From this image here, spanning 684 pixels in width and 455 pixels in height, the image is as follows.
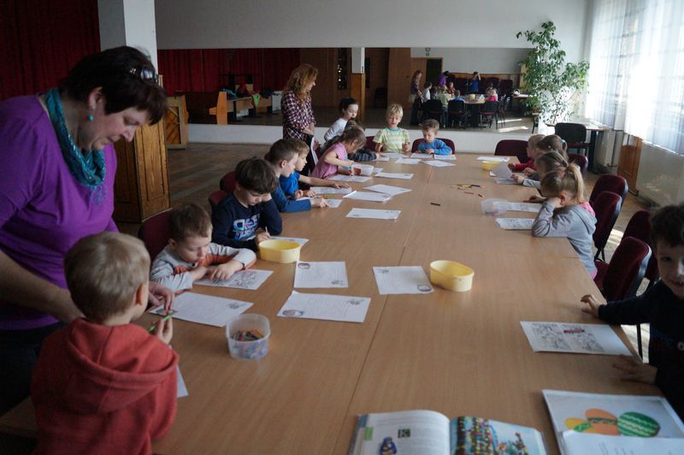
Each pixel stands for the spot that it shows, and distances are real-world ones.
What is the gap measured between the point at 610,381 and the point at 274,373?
932 millimetres

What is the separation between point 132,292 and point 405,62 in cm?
1339

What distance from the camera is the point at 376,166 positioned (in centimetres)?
494

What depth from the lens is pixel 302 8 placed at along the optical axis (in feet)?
33.8

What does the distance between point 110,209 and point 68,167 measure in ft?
0.90

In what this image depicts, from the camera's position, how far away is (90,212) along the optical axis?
5.27ft

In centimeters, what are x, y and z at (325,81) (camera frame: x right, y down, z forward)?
(-52, -459, 1667)

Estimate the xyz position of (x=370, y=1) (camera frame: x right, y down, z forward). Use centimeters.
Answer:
(54, -427, 1001)

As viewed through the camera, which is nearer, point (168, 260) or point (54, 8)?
point (168, 260)

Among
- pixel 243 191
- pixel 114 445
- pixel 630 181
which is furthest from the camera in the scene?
pixel 630 181

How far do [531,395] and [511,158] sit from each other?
4438mm

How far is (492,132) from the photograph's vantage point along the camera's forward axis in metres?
10.7

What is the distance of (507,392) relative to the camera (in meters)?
1.40

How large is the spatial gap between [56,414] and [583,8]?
34.7 ft

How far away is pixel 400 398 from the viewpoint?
137cm

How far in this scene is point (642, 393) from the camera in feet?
4.63

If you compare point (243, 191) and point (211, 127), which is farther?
point (211, 127)

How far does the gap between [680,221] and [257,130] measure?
1059 centimetres

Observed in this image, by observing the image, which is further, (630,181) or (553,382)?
(630,181)

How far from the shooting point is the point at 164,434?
1216 mm

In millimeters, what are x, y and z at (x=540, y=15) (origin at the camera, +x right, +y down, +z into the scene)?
(3578, -3809, 9539)

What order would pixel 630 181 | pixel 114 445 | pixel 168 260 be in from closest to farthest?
pixel 114 445, pixel 168 260, pixel 630 181

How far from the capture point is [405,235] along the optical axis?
2.81 meters
